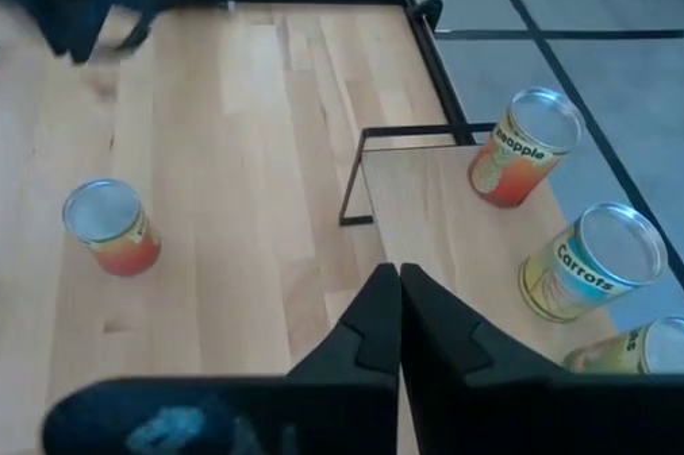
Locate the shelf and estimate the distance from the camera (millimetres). (433, 203), 429mm
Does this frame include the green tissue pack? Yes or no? No.
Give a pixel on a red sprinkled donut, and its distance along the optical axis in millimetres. I can't spot any red sprinkled donut.
